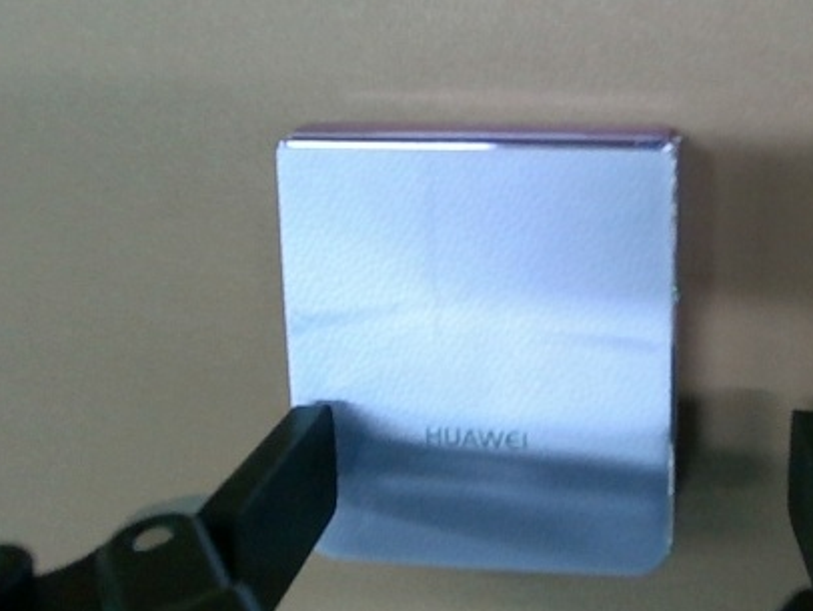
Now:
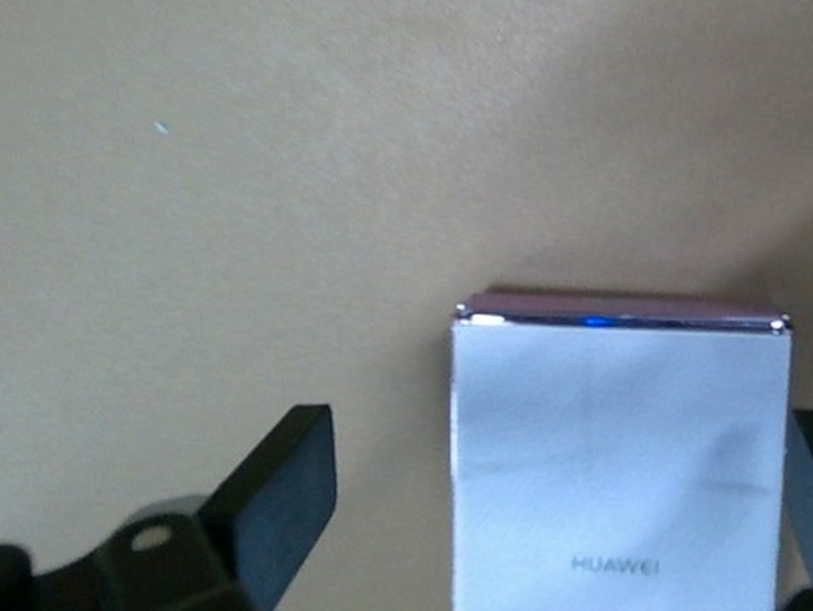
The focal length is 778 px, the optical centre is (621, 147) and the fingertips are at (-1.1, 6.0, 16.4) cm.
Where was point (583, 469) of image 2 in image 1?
[431, 321]
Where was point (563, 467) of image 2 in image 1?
[408, 318]
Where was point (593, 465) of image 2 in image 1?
[443, 315]
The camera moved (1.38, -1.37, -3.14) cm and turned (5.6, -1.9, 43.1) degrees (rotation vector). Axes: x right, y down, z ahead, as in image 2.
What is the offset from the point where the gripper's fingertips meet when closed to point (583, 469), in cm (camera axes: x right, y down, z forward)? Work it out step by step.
Match in image 1: (431, 321)
Lens distortion: small
Corrected for the turn = (431, 321) rotated by (-5.6, 1.9, -43.1) degrees = (652, 472)
Shift in x = 652 − 583 = 69 px
Pixels from centre = 652 − 621 = 31 px
Depth = (focal length × move right − pixels from centre × move ahead) ÷ shift = (778 × 1.38 − 31 × (-3.14)) ÷ 69 = (1073.64 − (-97.34)) ÷ 69 = 1170.98 ÷ 69 = 17.0 cm
Right of the camera = (x − centre x) × depth ÷ focal length = (583 − 621) × 17.0 ÷ 778 = -0.8 cm
Down from the camera = (y − centre y) × depth ÷ focal length = (469 − 147) × 17.0 ÷ 778 = 7.0 cm
Offset = (right, down, depth) − fingertips = (-0.8, 7.0, 17.0) − (-1.1, 6.0, 16.4) = (0.3, 1.0, 0.6) cm
Would closing now pinch that exact spot? maybe
